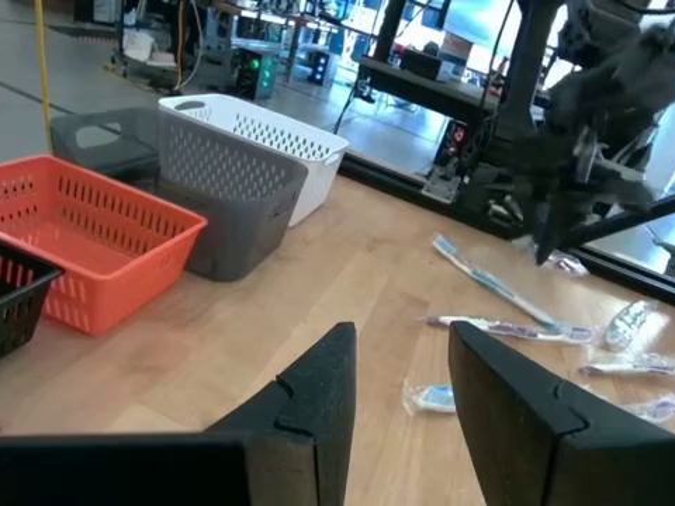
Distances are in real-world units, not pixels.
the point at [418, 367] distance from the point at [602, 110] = 0.312 metres
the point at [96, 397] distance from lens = 0.258 metres
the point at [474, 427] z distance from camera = 0.087 metres
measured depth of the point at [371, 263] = 0.497 metres
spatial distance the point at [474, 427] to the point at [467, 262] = 0.503 metres
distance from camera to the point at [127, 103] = 3.608 metres
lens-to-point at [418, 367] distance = 0.359 metres
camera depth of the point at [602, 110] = 0.433 metres
